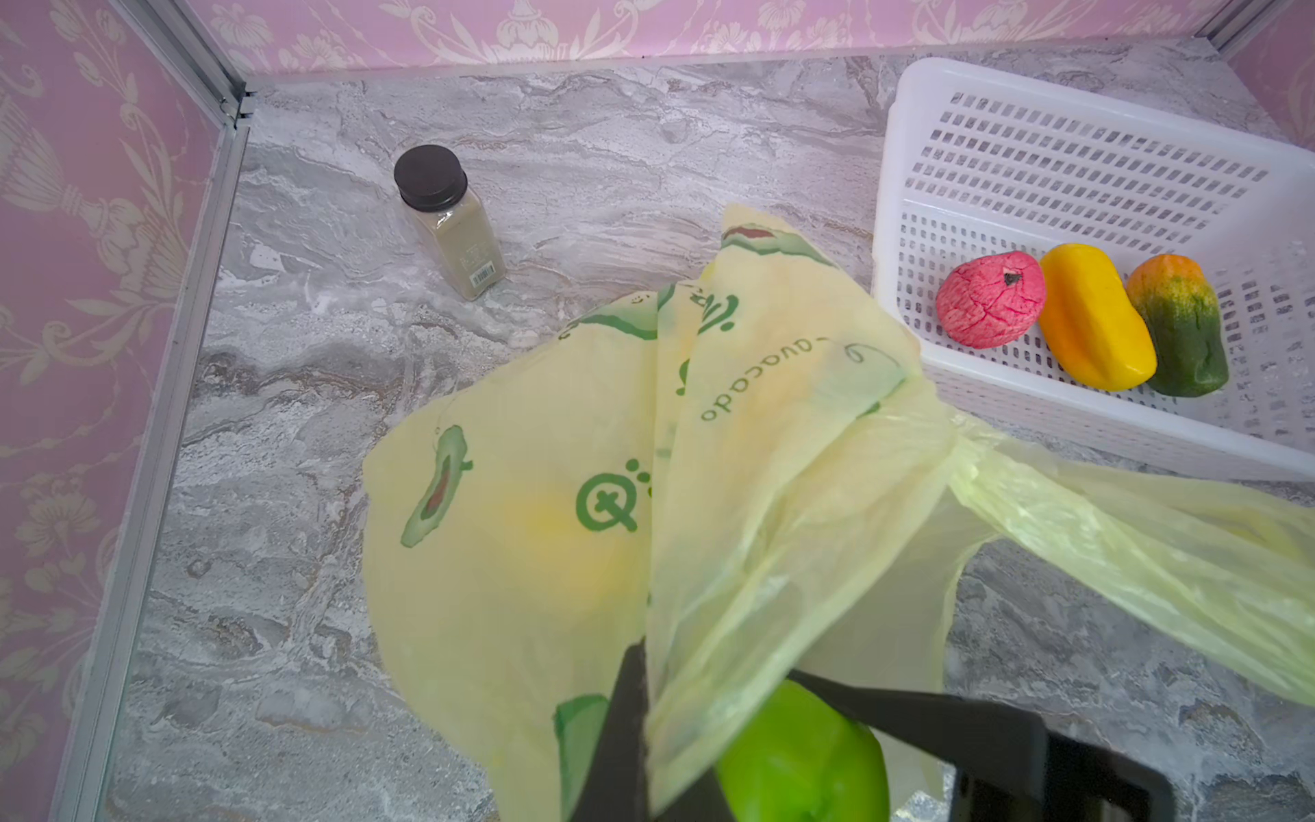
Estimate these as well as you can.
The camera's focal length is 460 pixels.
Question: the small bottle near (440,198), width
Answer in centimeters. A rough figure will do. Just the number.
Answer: 5

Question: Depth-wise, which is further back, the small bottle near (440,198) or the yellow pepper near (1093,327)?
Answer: yellow pepper

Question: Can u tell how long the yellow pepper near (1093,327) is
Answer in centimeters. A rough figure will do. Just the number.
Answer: 12

